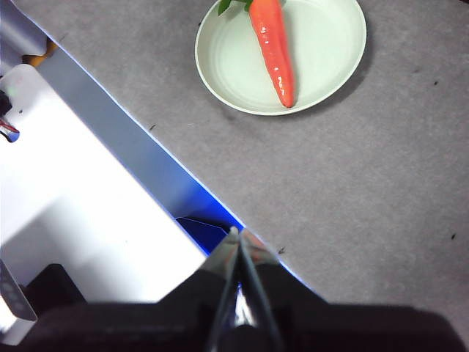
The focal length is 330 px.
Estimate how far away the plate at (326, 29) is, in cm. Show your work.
Physical size ≈ 19.2 cm
Edges: (196, 57), (360, 57)
Size in the image = 360 − 196 = 164 px
Distance = focal length × physical size ÷ size in the image = 330 × 19.2 ÷ 164 = 38.6 cm
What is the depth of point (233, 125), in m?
0.39
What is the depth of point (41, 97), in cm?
46.1
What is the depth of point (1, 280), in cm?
29.5
